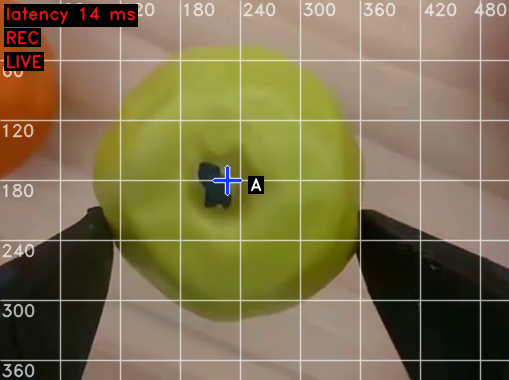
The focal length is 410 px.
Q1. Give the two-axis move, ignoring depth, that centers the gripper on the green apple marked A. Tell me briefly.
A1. Adjust 0.5 centimeters left and 1.9 centimeters up.

